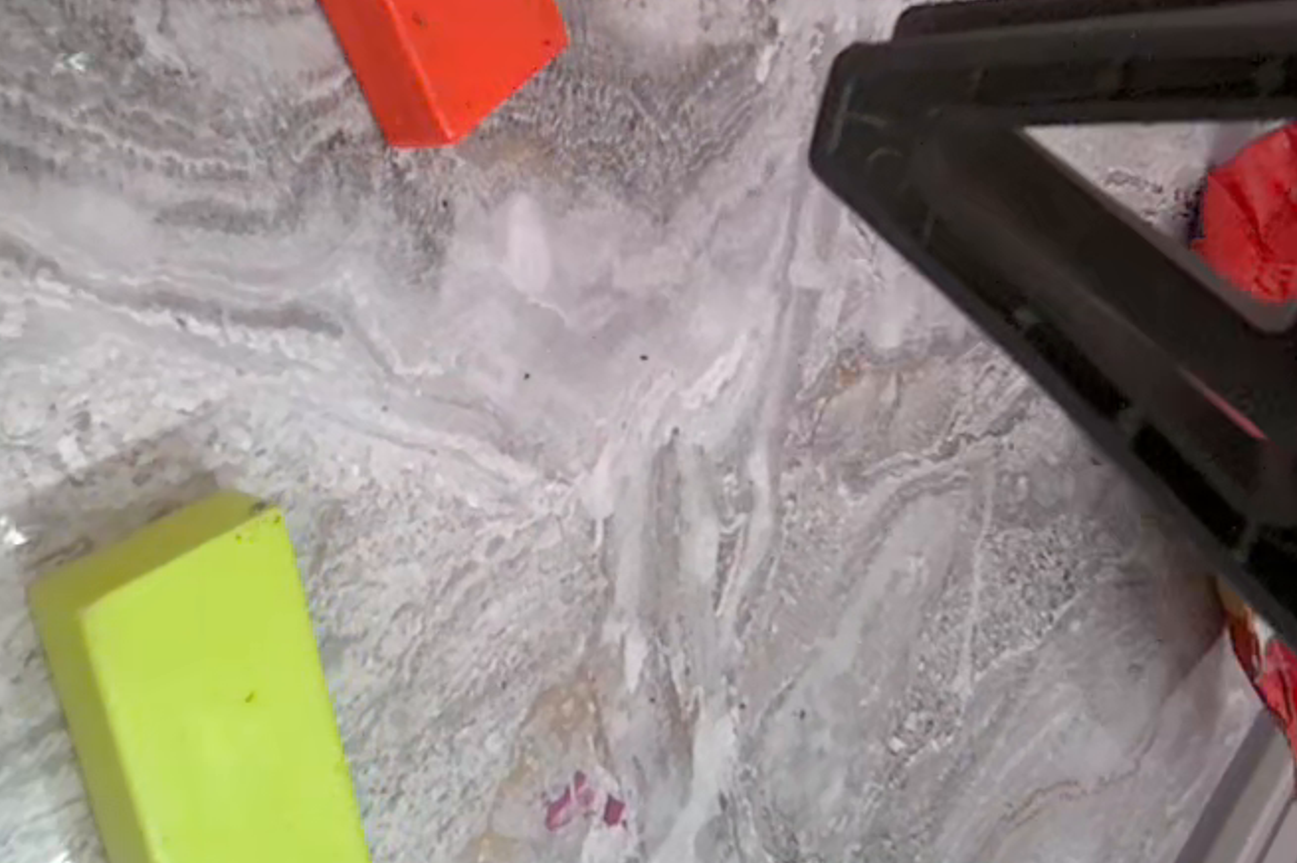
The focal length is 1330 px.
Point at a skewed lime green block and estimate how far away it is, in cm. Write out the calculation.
Pixel: (187, 662)
Opposite edges: (93, 810), (337, 736)
Span in the image = sqrt((337 - 93)**2 + (810 - 736)**2) = 255 px
Actual span ~ 3.2 cm
Depth = focal length * actual span / span in the image = 1330 * 3.2 / 255 = 16.7 cm
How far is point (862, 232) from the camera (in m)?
0.29
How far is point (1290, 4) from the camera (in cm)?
13.4
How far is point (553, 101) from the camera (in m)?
0.22
